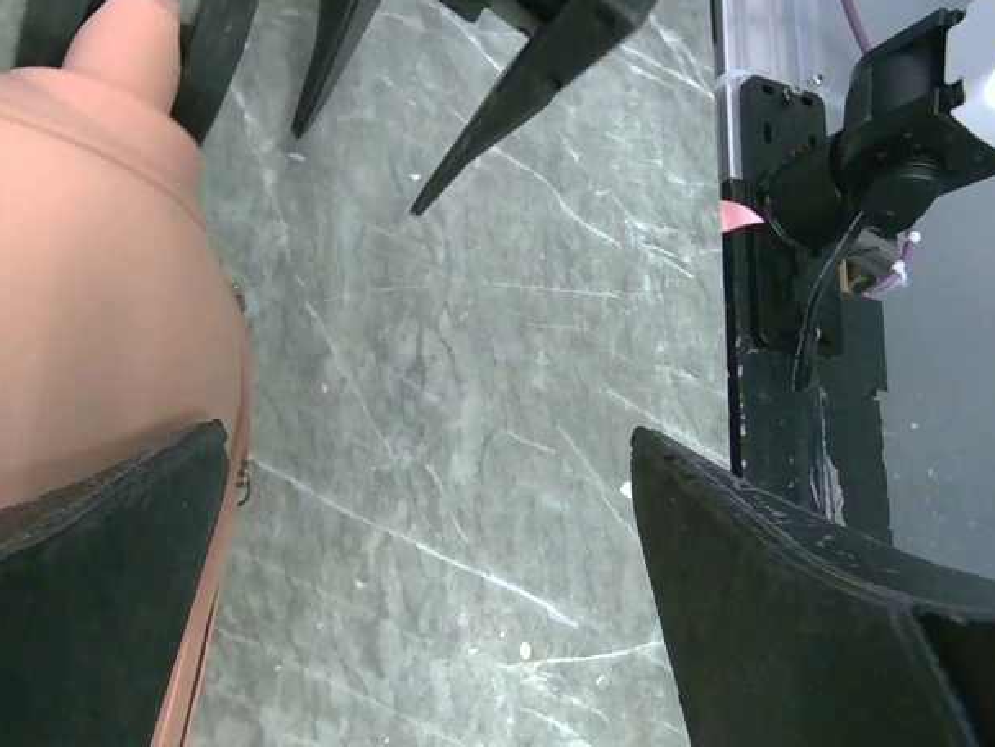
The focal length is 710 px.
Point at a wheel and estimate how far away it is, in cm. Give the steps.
Location: (216, 35)
Endpoints: (181, 43), (237, 63)
Apparent span = √((237 - 181)² + (63 - 43)²) = 59 px
Real span ≈ 1.4 cm
Depth = focal length · real span / apparent span = 710 · 1.4 / 59 = 16.8 cm
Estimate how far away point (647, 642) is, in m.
0.391
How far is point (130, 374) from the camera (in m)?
0.170
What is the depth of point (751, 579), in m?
0.090
